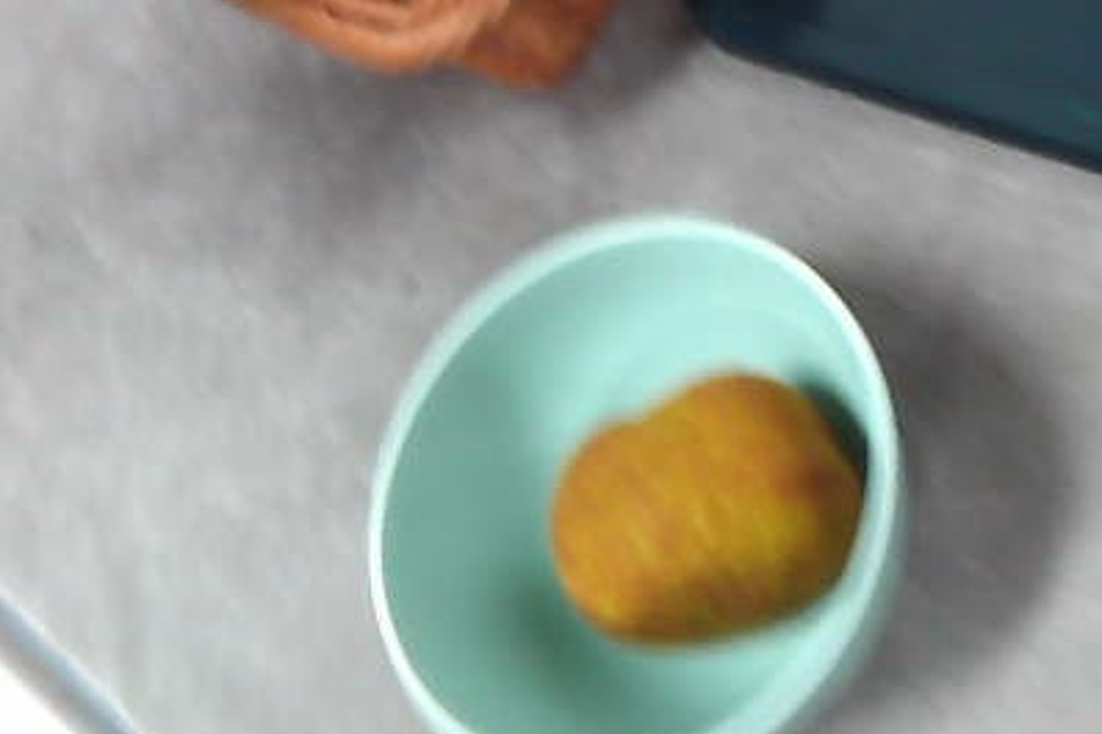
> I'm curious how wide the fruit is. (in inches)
2.6 inches.
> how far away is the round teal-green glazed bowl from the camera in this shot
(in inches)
11.6 inches.
